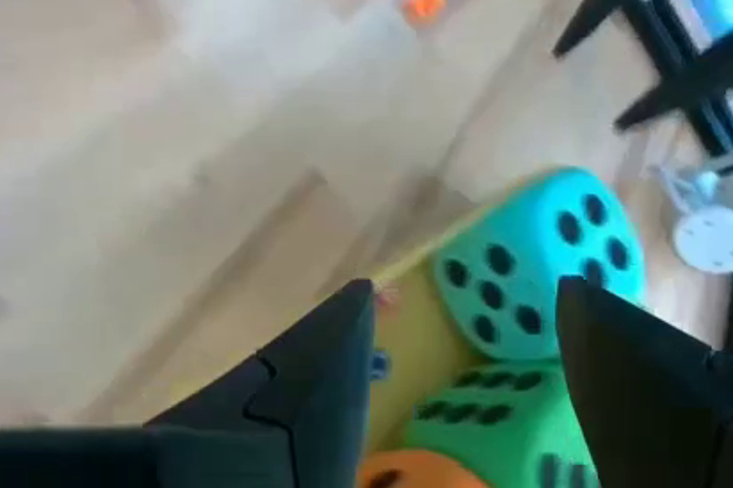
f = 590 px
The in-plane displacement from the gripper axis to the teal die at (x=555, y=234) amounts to 2.0 in right and 1.9 in down.
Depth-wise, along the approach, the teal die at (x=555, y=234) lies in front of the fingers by 6.2 in.
